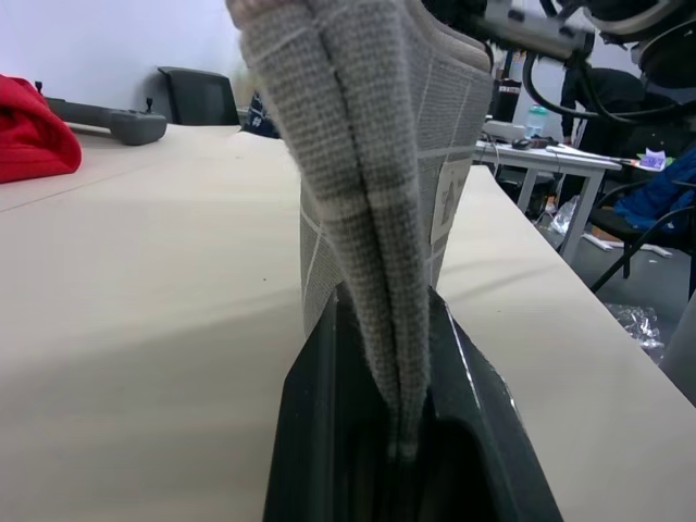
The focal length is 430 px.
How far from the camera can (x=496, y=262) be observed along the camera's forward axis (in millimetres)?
309

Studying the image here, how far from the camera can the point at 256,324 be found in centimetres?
19.8

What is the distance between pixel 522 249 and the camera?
34.4cm

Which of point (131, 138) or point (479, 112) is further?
point (131, 138)

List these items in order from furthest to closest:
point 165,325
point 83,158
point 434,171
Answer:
point 83,158 > point 165,325 > point 434,171

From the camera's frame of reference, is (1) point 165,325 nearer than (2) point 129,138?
Yes

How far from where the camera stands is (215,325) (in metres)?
0.194

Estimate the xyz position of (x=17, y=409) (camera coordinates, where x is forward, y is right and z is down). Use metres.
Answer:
(0.138, -0.107, 0.048)

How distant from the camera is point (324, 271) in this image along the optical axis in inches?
5.19

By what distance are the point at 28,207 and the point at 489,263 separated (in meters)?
0.340

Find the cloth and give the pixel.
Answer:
[370,163]

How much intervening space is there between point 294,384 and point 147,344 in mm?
136

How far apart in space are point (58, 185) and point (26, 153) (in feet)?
0.120

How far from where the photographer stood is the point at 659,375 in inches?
7.88

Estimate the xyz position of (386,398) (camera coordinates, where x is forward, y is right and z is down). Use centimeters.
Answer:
(6.2, 0.6, 2.0)

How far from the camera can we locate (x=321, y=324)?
7.4 cm

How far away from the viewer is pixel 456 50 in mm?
115

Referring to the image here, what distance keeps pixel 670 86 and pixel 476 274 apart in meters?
0.185
